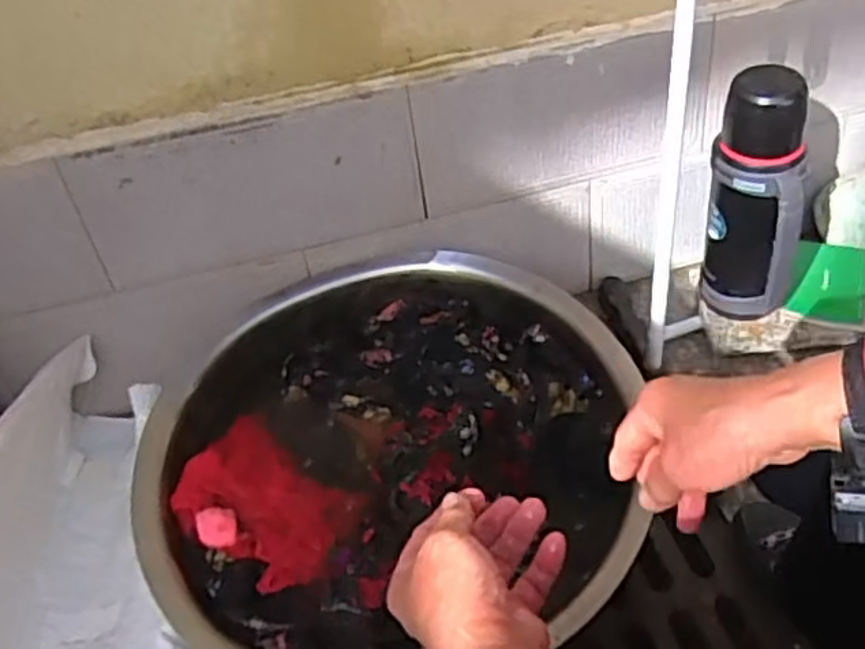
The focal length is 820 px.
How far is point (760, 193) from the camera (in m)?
1.013
